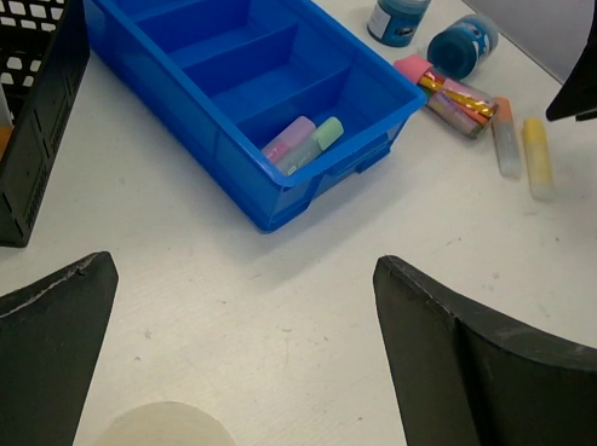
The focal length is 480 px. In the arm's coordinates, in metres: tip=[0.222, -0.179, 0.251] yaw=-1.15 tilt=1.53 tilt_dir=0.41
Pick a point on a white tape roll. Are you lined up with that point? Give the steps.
White tape roll: at (165, 429)
Spot straight below the gripper: (188, 427)
Error right in the image ≈ -0.016 m
Error up in the image ≈ -0.002 m
Image right, in the arm's axes = (cos(yaw), sin(yaw)) = (cos(-1.15), sin(-1.15)) = (0.408, -0.913)
Image up, in the arm's axes = (-sin(yaw), cos(yaw)) = (0.913, 0.408)
Move = error right × image right + error up × image up = -0.016 × (0.408, -0.913) + (-0.002) × (0.913, 0.408) = (-0.008, 0.014) m
New position = tip + move = (0.222, -0.179) + (-0.008, 0.014) = (0.214, -0.165) m
Distance to move = √((-0.008)² + 0.014²) = 0.016 m
Lined up (within 0.02 m)? 0.016 < 0.02, so yes
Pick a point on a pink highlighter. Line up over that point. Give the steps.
Pink highlighter: at (302, 127)
Spot straight below the gripper: (188, 427)
Error right in the image ≈ 0.087 m
Error up in the image ≈ 0.287 m
Image right, in the arm's axes = (cos(yaw), sin(yaw)) = (cos(-1.15), sin(-1.15)) = (0.408, -0.913)
Image up, in the arm's axes = (-sin(yaw), cos(yaw)) = (0.913, 0.408)
Move = error right × image right + error up × image up = 0.087 × (0.408, -0.913) + 0.287 × (0.913, 0.408) = (0.298, 0.038) m
New position = tip + move = (0.222, -0.179) + (0.298, 0.038) = (0.520, -0.141) m
Distance to move = √(0.298² + 0.038²) = 0.300 m
Already lined up (within 0.02 m)? 0.300 ≥ 0.02, so no
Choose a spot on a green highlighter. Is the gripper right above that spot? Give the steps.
Green highlighter: at (329, 131)
Spot straight below the gripper: (188, 427)
Error right in the image ≈ 0.115 m
Error up in the image ≈ 0.284 m
Image right, in the arm's axes = (cos(yaw), sin(yaw)) = (cos(-1.15), sin(-1.15)) = (0.408, -0.913)
Image up, in the arm's axes = (-sin(yaw), cos(yaw)) = (0.913, 0.408)
Move = error right × image right + error up × image up = 0.115 × (0.408, -0.913) + 0.284 × (0.913, 0.408) = (0.306, 0.011) m
New position = tip + move = (0.222, -0.179) + (0.306, 0.011) = (0.528, -0.168) m
Distance to move = √(0.306² + 0.011²) = 0.306 m
Lined up (within 0.02 m)? 0.306 ≥ 0.02, so no
